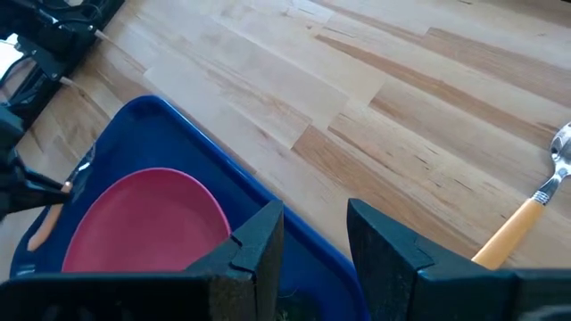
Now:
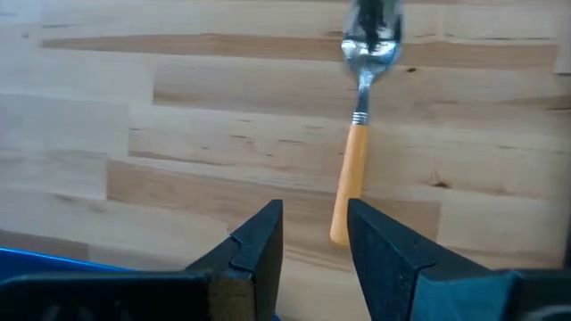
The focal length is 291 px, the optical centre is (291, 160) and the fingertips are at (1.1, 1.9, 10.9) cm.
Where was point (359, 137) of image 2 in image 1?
[531, 211]
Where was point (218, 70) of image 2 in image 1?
[431, 107]
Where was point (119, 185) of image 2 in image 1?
[307, 144]
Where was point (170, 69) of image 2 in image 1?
[394, 89]
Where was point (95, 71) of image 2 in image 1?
[339, 66]
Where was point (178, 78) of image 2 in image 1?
[397, 98]
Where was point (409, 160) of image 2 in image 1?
[562, 251]
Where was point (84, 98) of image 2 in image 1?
[320, 78]
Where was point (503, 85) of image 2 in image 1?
out of view
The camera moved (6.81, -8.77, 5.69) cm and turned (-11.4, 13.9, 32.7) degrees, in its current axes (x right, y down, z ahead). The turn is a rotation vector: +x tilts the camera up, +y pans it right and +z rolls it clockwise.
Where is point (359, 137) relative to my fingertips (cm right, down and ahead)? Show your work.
In image 1: (531, 211)
Lens distortion: small
Without the rotation = (531, 211) rotated by (11.4, -13.9, -32.7) degrees = (414, 50)
Parallax in y = 50 - 137 = -87 px
Pixels from centre = 50 - 160 = -110 px
Depth = (focal length × move down - pixels from centre × move ahead) / parallax = (291 × (-8.77) - (-110) × 5.69) / (-87) = (-2552.07 - (-625.9)) / (-87) = -1926.17 / (-87) = 22.1 cm
Right of the camera = (x - centre x) × depth / focal length = (359 - 291) × 22.1 / 291 = 5.2 cm
Down from the camera = (y - centre y) × depth / focal length = (137 - 160) × 22.1 / 291 = -1.7 cm
Offset = (right, down, depth) - fingertips = (5.2, -1.7, 22.1) - (1.1, 1.9, 10.9) = (4.1, -3.6, 11.2) cm
If I closed now, would that point be between the fingertips? no
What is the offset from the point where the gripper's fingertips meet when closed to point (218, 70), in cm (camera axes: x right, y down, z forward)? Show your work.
In image 1: (431, 107)
Lens distortion: small
Without the rotation = (431, 107) rotated by (11.4, -13.9, -32.7) degrees = (297, 3)
Parallax in x = 297 - 218 = 79 px
Pixels from centre = 297 - 291 = 6 px
Depth = (focal length × move right - pixels from centre × move ahead) / parallax = (291 × 6.81 - 6 × 5.69) / 79 = (1981.71 - 34.14) / 79 = 1947.57 / 79 = 24.7 cm
Right of the camera = (x - centre x) × depth / focal length = (218 - 291) × 24.7 / 291 = -6.2 cm
Down from the camera = (y - centre y) × depth / focal length = (70 - 160) × 24.7 / 291 = -7.6 cm
Offset = (right, down, depth) - fingertips = (-6.2, -7.6, 24.7) - (1.1, 1.9, 10.9) = (-7.3, -9.5, 13.8) cm
If I closed now, would that point be between the fingertips? no
